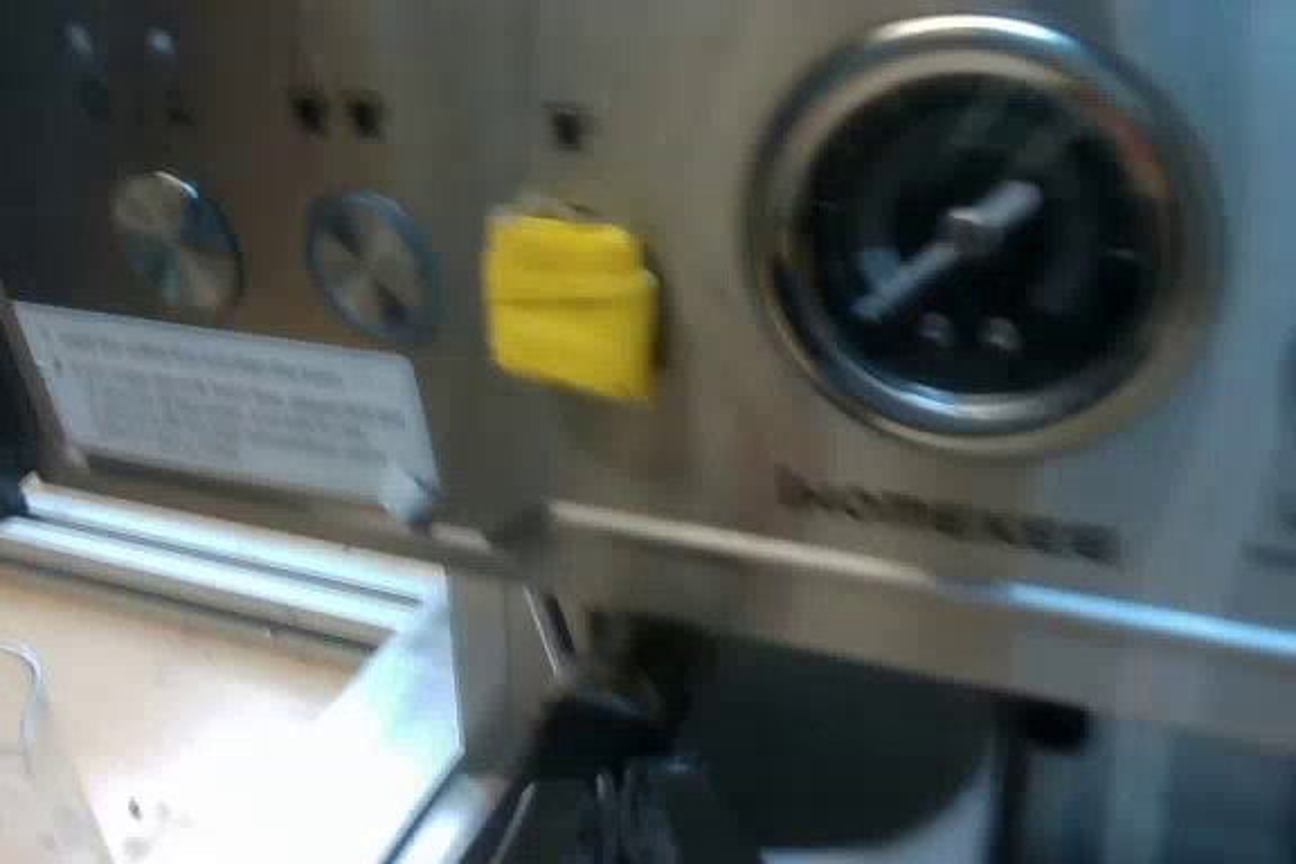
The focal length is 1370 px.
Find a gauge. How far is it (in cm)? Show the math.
Location: (977, 223)
Edge pixels: (754, 232), (1198, 232)
Apparent span = 1198 - 754 = 444 px
Actual span ~ 4.5 cm
Depth = focal length * actual span / apparent span = 1370 * 4.5 / 444 = 13.9 cm
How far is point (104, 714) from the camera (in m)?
0.54
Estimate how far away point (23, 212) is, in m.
0.20
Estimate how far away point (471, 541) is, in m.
0.20
